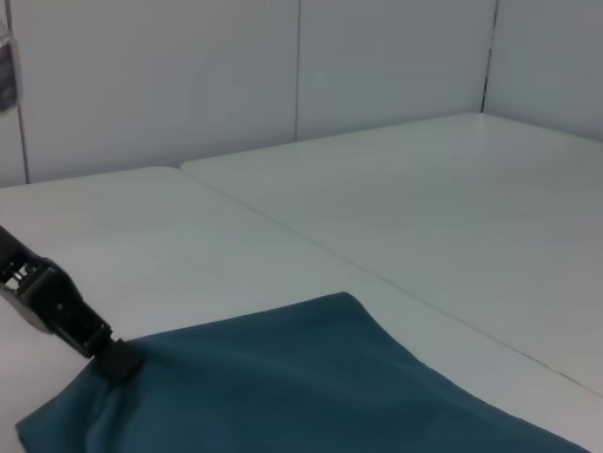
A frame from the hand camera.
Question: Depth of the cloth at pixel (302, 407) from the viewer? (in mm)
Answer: 458 millimeters

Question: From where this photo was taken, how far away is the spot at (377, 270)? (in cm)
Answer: 65.5 centimeters

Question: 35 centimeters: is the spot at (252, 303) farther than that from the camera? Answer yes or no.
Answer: Yes

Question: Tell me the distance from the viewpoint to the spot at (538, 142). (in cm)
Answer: 109.5 centimeters

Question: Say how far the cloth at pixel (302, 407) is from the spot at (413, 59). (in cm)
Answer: 80.8 centimeters

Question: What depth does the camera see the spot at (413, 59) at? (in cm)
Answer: 114.6 centimeters

